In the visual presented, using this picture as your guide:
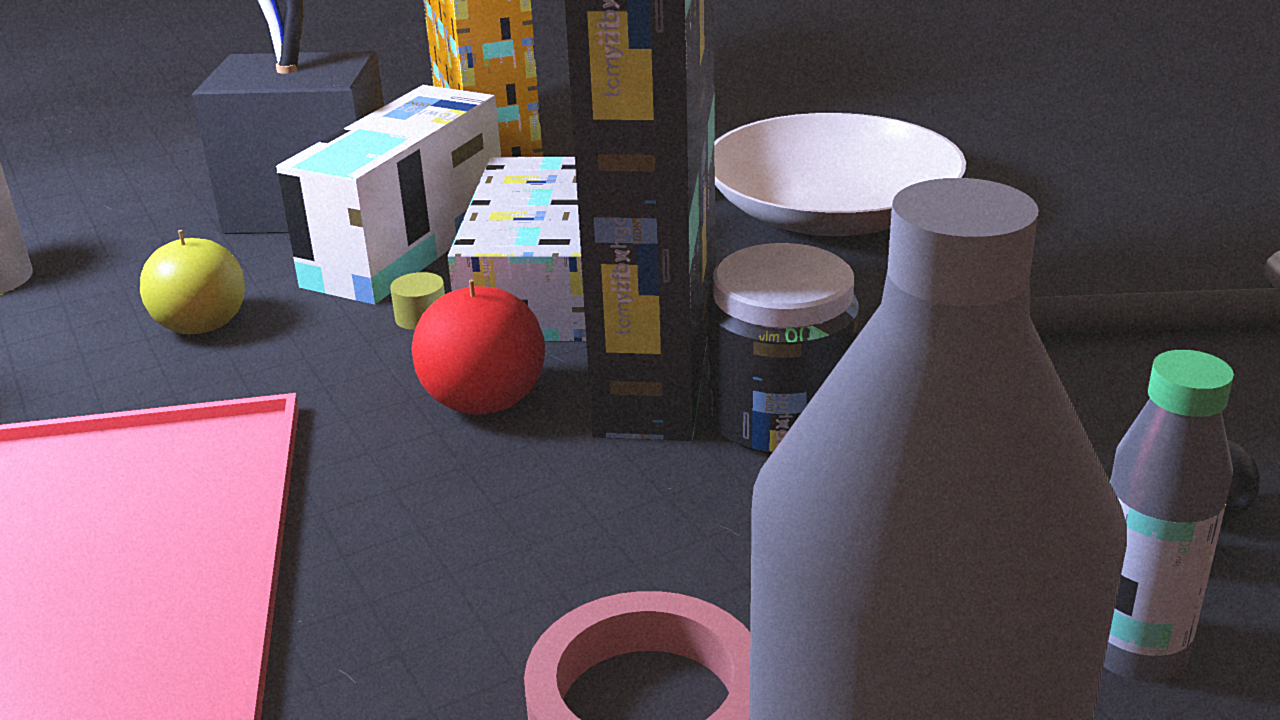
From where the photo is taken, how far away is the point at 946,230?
270 mm

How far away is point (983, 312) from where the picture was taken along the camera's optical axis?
0.907 feet

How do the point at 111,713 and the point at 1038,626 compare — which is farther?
the point at 111,713

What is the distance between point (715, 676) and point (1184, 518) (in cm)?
21.1

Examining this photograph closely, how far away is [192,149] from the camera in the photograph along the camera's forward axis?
1.178m

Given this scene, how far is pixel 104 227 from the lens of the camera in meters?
1.041

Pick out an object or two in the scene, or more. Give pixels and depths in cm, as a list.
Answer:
- box (387, 191): 90.0 cm
- bowl (829, 169): 106.9 cm

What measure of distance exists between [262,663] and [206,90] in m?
0.511

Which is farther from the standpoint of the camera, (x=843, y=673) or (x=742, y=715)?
(x=742, y=715)

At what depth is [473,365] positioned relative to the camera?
74.7cm

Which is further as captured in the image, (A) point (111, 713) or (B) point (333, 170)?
(B) point (333, 170)

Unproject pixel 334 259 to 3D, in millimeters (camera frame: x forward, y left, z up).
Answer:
(910, 209, 69)

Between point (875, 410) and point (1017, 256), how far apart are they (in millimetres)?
44

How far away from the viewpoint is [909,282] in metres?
0.280

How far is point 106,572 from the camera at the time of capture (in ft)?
2.202

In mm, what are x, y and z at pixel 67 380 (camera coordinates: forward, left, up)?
(841, 362, -13)

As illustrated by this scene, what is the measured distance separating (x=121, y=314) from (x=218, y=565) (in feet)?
1.025

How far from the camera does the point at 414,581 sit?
66.2cm
